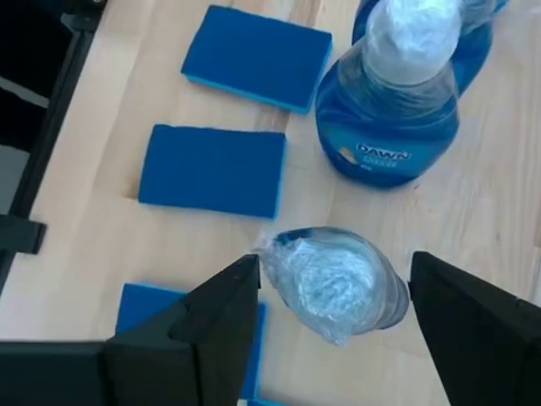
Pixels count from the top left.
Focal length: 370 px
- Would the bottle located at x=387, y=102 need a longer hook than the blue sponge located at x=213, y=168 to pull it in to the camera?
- no
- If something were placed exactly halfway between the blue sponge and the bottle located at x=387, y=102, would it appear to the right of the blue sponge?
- yes
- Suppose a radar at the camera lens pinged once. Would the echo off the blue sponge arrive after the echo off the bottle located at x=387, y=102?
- yes
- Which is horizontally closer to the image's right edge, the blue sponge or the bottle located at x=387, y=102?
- the bottle
